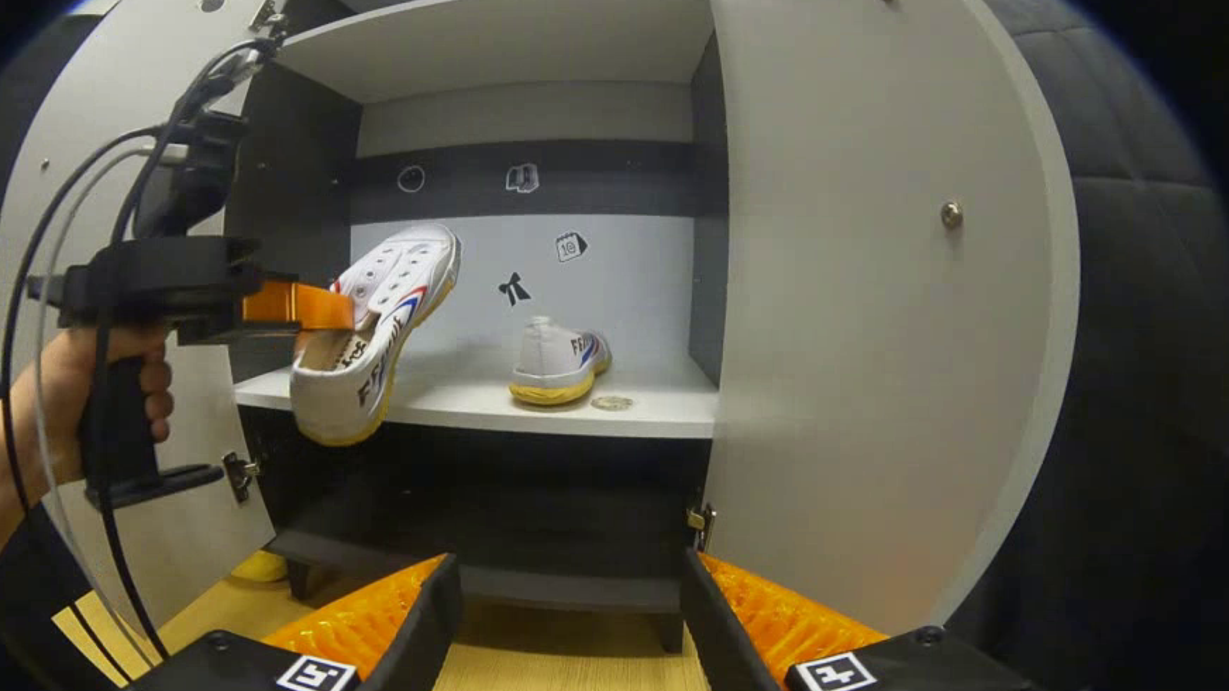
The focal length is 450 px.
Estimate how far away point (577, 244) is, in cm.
56.2
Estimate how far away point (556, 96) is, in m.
0.51
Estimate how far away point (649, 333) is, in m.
0.59
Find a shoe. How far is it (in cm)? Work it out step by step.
Position in the image: (565, 357)
Opposite edges: (521, 356), (595, 374)
Size in pixels = √((595 - 521)² + (374 - 356)²) = 76 px
Real size ≈ 6.4 cm
Distance from the camera = focal length · real size / size in pixels = 450 · 6.4 / 76 = 37.9 cm
